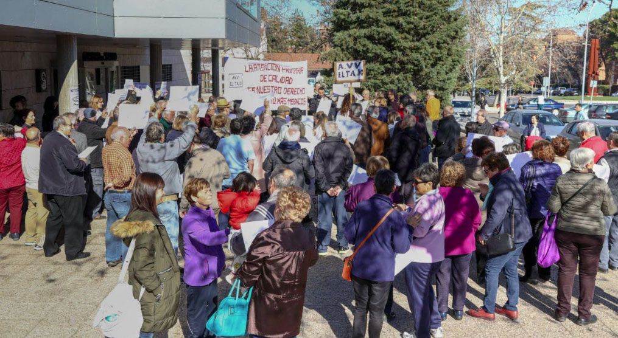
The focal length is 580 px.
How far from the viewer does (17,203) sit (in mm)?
8523

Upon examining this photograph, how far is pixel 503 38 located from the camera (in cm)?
2827

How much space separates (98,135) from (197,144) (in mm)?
2214

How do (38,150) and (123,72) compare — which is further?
(123,72)

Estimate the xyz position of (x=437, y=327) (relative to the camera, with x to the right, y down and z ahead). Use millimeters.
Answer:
(1225, 1513, 5543)

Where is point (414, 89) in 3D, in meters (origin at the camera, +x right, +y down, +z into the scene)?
(5.35, -4.04, 29.34)

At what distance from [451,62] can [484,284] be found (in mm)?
24395

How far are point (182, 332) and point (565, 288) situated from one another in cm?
392

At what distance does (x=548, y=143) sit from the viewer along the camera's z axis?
657 cm

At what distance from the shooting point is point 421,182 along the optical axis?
512 centimetres

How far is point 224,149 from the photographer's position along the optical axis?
25.4 feet

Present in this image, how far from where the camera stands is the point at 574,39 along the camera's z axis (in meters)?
40.7

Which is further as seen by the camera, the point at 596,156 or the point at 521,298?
the point at 596,156

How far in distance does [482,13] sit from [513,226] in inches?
986

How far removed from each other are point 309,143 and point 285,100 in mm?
2409

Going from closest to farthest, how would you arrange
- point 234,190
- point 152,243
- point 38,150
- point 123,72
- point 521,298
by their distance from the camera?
1. point 152,243
2. point 234,190
3. point 521,298
4. point 38,150
5. point 123,72

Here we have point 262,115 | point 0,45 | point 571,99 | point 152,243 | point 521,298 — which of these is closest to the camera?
point 152,243

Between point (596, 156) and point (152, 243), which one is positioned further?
point (596, 156)

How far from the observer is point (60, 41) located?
478 inches

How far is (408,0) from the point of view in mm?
28312

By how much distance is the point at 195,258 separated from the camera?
15.6ft

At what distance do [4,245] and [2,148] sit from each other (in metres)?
1.43

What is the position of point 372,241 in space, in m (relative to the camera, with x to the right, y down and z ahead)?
(0.53, 0.60, 4.85)
